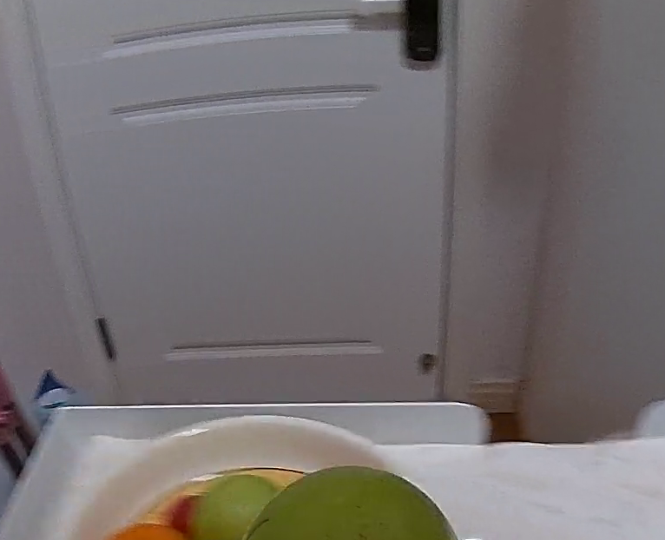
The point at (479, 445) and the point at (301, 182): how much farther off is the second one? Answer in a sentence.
Depth difference is 2.8 feet.
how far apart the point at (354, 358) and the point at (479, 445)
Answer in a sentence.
I'd say 3.4 feet.
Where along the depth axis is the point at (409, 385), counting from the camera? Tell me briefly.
4.8 feet, roughly.
